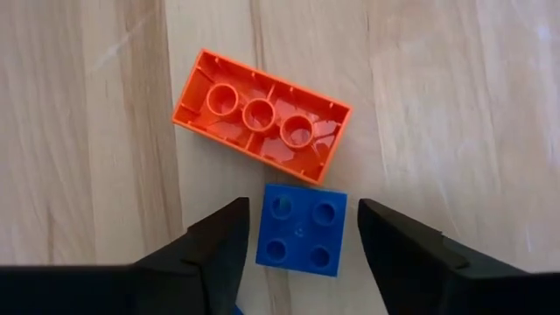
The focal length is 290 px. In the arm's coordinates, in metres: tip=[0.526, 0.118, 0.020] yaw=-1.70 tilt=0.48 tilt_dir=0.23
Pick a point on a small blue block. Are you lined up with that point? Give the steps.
Small blue block: pixel (304, 228)
Where the gripper would land: (309, 207)
Error right in the image ~ -0.002 m
Error up in the image ~ -0.008 m
Image right, in the arm's axes = (cos(yaw), sin(yaw)) = (cos(-1.70), sin(-1.70)) = (-0.129, -0.992)
Image up, in the arm's axes = (-sin(yaw), cos(yaw)) = (0.992, -0.129)
Move = error right * image right + error up * image up = -0.002 * (-0.129, -0.992) + (-0.008) * (0.992, -0.129) = (-0.008, 0.003) m
Target = tip + move = (0.526, 0.118) + (-0.008, 0.003) = (0.518, 0.121) m
Length of the move = sqrt((-0.008)**2 + 0.003**2) = 0.009 m
Lined up (within 0.02 m)? 0.009 < 0.02, so yes
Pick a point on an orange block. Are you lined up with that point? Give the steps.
Orange block: pixel (261, 115)
Where the gripper would land: (309, 207)
Error right in the image ~ -0.019 m
Error up in the image ~ 0.036 m
Image right, in the arm's axes = (cos(yaw), sin(yaw)) = (cos(-1.70), sin(-1.70)) = (-0.129, -0.992)
Image up, in the arm's axes = (-sin(yaw), cos(yaw)) = (0.992, -0.129)
Move = error right * image right + error up * image up = -0.019 * (-0.129, -0.992) + 0.036 * (0.992, -0.129) = (0.038, 0.014) m
Target = tip + move = (0.526, 0.118) + (0.038, 0.014) = (0.564, 0.132) m
Length of the move = sqrt(0.038**2 + 0.014**2) = 0.040 m
Lined up (within 0.02 m)? 0.040 >= 0.02, so no
